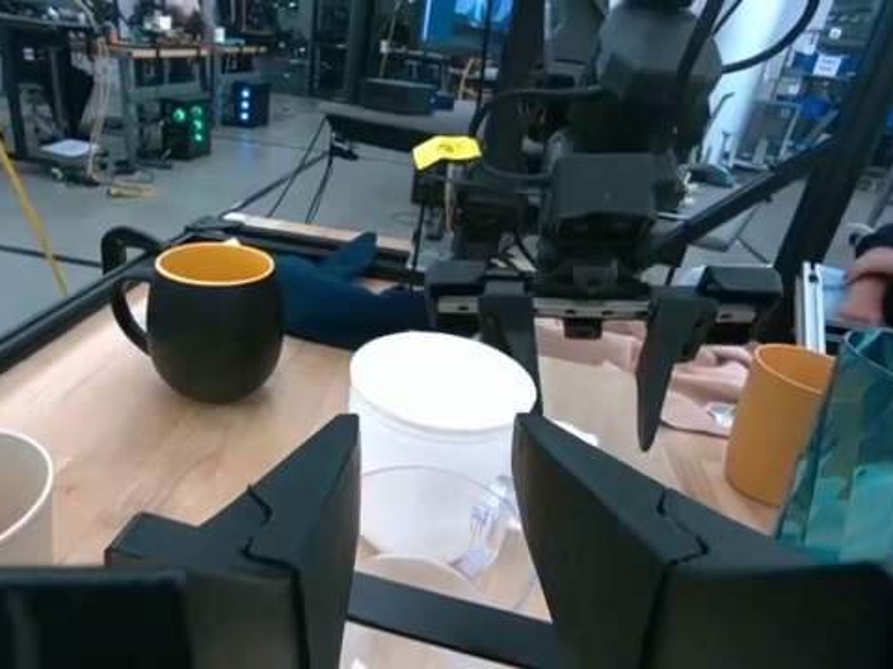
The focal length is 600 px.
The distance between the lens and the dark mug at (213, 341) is 43.6 cm.
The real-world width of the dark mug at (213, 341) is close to 14.7 cm.
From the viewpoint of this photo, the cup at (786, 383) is 40.7 cm away.
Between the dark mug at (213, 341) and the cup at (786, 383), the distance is 40.0 cm.
